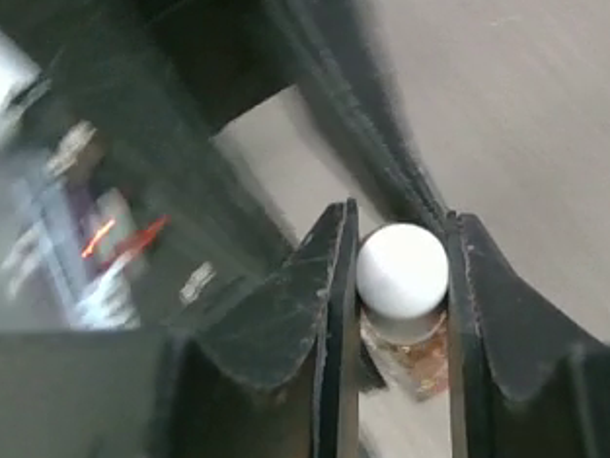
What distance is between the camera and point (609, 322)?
1.375ft

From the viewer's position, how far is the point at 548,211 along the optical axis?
1.476ft

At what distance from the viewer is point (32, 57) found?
0.125m

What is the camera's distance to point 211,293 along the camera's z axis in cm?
50.4

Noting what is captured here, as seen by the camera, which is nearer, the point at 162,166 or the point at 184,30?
the point at 162,166

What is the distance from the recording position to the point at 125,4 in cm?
12.5

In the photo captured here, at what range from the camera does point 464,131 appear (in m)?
0.485

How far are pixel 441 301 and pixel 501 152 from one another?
36.9cm

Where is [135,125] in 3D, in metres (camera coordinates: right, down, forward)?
(-0.029, -0.018, 0.136)

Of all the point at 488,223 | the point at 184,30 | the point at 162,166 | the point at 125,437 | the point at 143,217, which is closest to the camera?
the point at 125,437

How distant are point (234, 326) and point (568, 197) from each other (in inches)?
15.60

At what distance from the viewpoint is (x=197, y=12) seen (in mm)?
159

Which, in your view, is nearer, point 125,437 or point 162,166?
point 125,437

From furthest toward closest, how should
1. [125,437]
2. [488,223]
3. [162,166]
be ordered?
1. [488,223]
2. [162,166]
3. [125,437]

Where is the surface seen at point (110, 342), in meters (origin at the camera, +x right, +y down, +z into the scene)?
(-0.009, 0.005, 0.037)

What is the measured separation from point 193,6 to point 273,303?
0.084 m

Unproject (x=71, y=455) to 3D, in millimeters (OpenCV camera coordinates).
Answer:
(-9, 9, 34)

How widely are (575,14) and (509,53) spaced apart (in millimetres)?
53

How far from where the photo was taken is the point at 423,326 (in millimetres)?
125

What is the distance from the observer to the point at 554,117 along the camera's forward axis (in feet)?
1.532

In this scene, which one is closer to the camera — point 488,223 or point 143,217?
point 488,223
